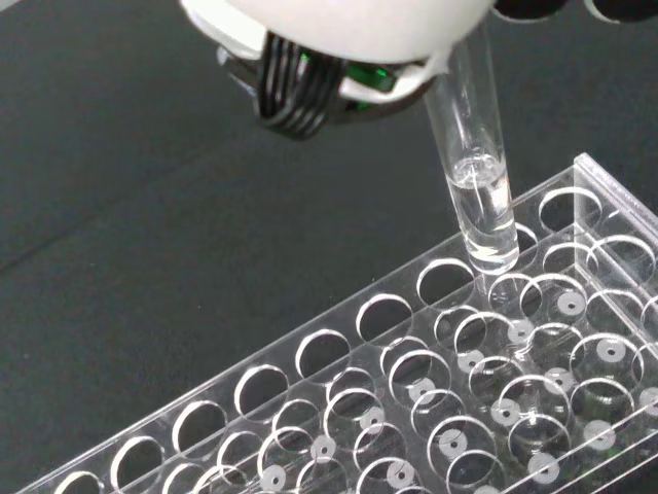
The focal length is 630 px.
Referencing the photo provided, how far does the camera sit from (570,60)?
13.50 inches

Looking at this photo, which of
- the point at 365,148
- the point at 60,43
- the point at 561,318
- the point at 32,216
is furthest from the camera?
the point at 60,43

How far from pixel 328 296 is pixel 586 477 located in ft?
0.444

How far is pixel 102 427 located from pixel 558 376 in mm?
211

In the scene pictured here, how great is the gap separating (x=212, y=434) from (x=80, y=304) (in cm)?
12.4

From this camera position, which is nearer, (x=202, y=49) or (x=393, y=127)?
(x=393, y=127)

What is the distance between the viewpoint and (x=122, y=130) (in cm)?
43.0

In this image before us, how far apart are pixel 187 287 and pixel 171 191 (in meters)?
0.073

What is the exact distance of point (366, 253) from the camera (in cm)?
31.5

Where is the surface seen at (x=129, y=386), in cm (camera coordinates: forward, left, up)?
(31.4, 10.1, -6.9)

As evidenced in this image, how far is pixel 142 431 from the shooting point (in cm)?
25.7

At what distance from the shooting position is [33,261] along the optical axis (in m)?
0.384

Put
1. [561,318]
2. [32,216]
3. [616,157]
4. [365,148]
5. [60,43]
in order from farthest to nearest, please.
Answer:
[60,43]
[32,216]
[365,148]
[616,157]
[561,318]

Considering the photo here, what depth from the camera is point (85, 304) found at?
35.3 cm

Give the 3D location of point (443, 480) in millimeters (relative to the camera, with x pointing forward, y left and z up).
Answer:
(243, -43, -89)

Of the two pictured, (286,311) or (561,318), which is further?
(286,311)

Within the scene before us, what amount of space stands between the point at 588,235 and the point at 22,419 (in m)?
0.283

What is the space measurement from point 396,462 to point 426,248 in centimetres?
10.3

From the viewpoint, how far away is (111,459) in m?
0.257

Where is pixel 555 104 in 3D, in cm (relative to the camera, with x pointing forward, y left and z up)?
(32.9, -11.6, 7.5)

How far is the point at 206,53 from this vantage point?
449mm

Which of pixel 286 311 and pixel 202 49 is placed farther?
pixel 202 49

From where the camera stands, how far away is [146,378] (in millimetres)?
314
